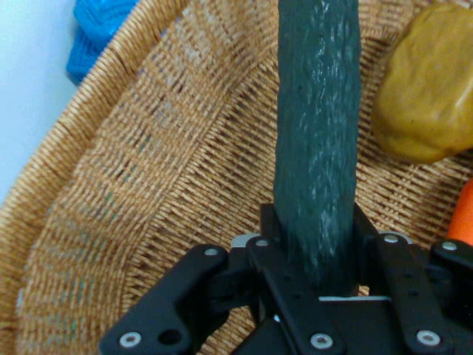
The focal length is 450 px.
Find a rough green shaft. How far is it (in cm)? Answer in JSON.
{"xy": [319, 29], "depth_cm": 15.6}
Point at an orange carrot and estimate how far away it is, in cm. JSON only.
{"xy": [460, 229], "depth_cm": 22.0}
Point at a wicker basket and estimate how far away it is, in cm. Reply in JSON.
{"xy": [153, 166], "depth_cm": 27.3}
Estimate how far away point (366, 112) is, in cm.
27.6
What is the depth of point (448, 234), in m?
0.228
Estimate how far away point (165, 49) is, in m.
0.257
